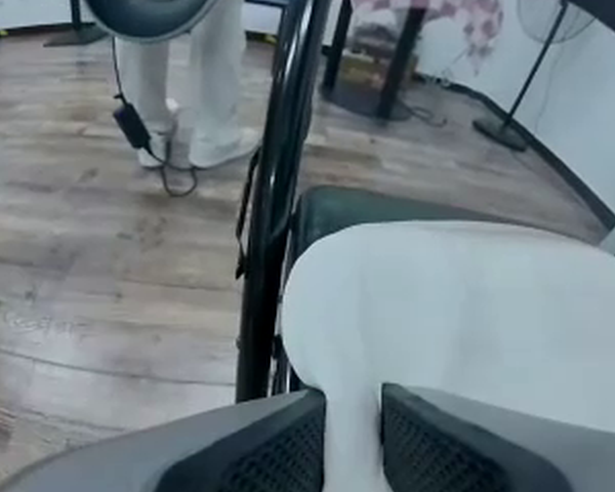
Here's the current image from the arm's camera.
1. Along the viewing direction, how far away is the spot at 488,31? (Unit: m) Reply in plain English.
The camera sees the spot at 488,31 at a depth of 1.054m.
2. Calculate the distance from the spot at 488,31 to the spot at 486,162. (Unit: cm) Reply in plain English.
Taking depth into account, the spot at 488,31 and the spot at 486,162 are 62.9cm apart.
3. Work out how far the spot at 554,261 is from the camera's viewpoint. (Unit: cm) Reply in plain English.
The estimated depth of the spot at 554,261 from the camera is 16.3cm.
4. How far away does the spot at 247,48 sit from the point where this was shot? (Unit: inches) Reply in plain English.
The spot at 247,48 sits 79.8in from the camera.
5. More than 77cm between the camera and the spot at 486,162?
yes
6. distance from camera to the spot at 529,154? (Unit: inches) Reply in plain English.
The spot at 529,154 appears at a camera distance of 65.0in.
